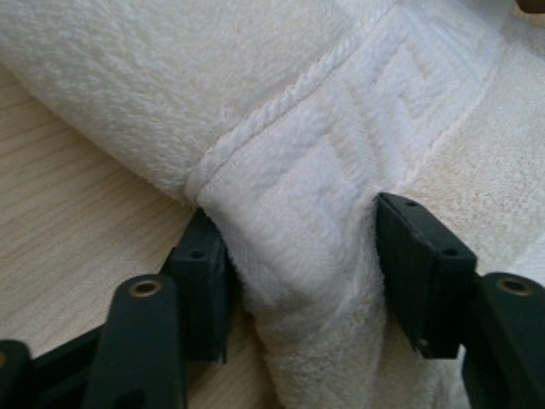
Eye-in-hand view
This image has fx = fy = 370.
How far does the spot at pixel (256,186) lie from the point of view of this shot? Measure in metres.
0.082

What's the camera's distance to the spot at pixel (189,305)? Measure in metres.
0.070

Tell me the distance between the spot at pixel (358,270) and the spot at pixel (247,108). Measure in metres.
0.047

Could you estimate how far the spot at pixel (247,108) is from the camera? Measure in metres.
0.088

